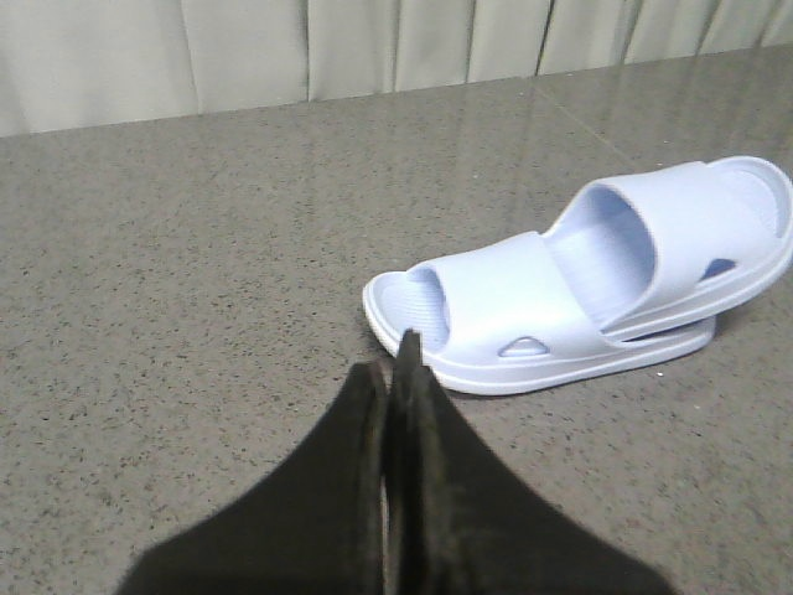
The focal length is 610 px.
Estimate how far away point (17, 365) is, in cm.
37.5
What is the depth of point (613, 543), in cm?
29.9
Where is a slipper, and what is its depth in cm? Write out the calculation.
Position in the image: (617, 290)
Endpoints: (569, 205), (607, 372)
Size in the image = √((607 − 569)² + (372 − 205)²) = 171 px
Actual size ≈ 11.1 cm
Distance = focal length × actual size ÷ size in the image = 610 × 11.1 ÷ 171 = 39.6 cm
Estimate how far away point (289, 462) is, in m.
0.08
